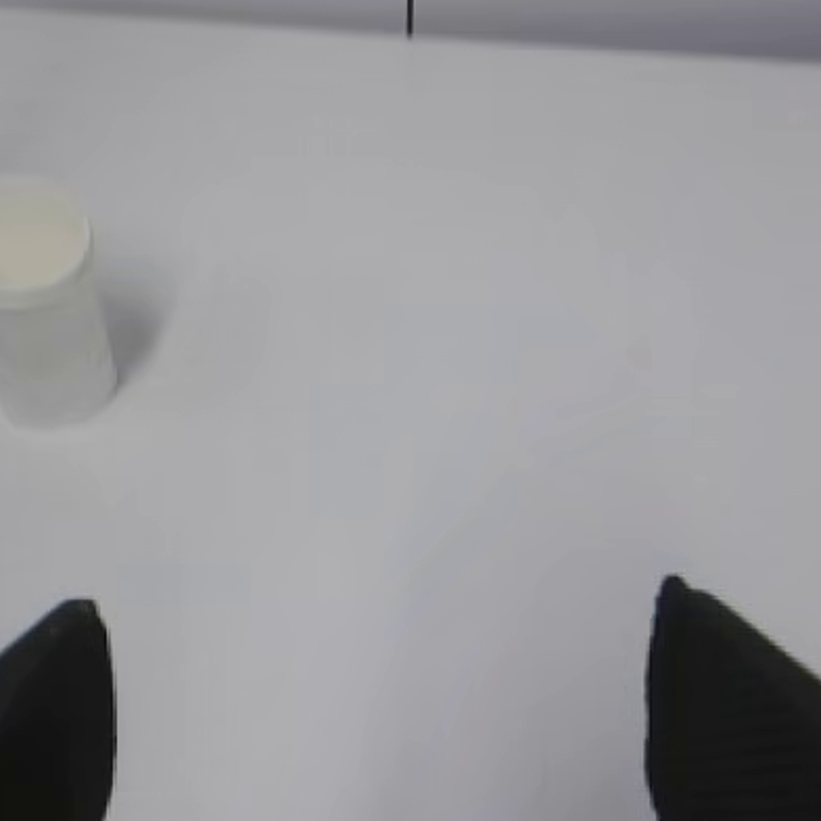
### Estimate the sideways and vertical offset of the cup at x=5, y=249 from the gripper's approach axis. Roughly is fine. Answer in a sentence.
The in-plane displacement from the gripper axis to the cup at x=5, y=249 amounts to 16 cm left and 3 cm down.

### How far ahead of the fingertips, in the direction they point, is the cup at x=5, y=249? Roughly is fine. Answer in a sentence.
The axial distance from the jaws to the cup at x=5, y=249 is 35 cm.

